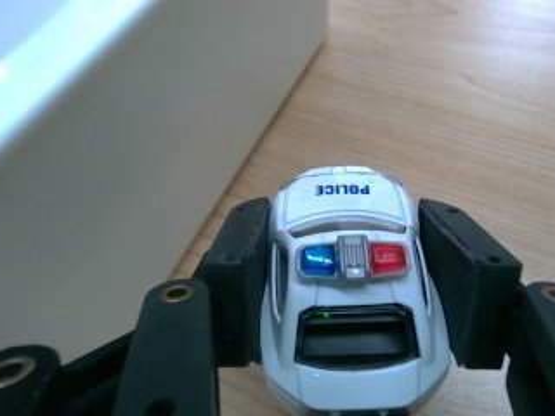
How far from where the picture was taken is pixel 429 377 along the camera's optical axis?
0.223 feet

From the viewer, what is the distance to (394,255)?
0.08m

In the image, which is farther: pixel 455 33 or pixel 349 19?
pixel 349 19

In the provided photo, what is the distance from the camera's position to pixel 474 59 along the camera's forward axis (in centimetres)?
18.5

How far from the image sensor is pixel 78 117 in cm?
9.1

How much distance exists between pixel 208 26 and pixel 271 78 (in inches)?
2.09

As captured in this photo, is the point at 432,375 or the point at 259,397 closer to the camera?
the point at 432,375

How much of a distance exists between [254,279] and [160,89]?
0.07 meters

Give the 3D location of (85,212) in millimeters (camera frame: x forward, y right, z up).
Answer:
(104, -50, -1)

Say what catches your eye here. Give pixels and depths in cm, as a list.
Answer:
- small white toy police car (347,295): 7.4 cm

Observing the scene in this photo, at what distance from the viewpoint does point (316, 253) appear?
7.7 centimetres

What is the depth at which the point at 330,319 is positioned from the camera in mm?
73

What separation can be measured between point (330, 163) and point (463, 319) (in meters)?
0.11

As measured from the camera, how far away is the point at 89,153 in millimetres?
97

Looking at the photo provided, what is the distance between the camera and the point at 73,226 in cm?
10.2

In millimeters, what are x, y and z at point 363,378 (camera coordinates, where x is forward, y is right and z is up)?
(68, 16, -31)

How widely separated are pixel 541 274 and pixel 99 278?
150 mm

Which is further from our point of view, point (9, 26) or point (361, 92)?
point (9, 26)
